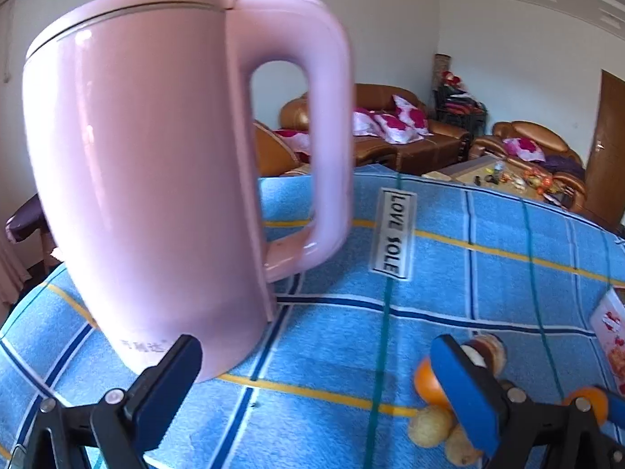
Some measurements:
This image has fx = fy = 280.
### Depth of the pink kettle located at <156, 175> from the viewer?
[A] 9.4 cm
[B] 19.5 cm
A

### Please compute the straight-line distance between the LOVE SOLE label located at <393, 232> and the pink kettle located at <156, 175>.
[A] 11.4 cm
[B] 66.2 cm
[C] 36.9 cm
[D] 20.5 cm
D

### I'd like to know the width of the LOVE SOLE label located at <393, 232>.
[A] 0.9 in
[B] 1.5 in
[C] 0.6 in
B

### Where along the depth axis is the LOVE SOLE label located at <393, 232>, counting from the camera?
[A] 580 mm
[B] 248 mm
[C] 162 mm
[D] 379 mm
B

